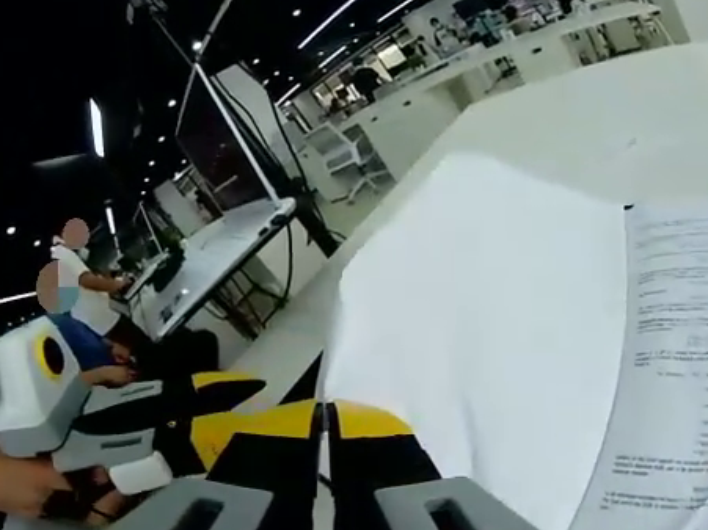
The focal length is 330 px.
Estimate how far from the lens point (333,41) is. Reply in plain English.
Answer: 471.6 cm, roughly.
How far is point (540,107) located from point (54,352)? Reply in plain English.
Answer: I'd say 83.0 cm.
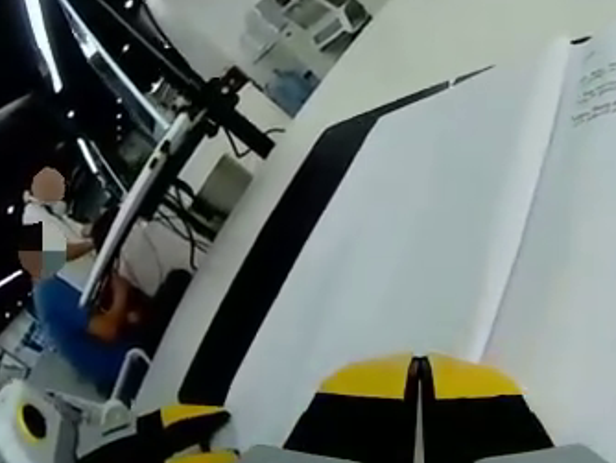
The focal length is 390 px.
Estimate how far from the lens point (517,93) is. Reply in plain English.
Answer: 17.3 cm, roughly.
How far is point (521,307) located from point (177,427)? Reply in plain English.
Answer: I'd say 22.3 cm.
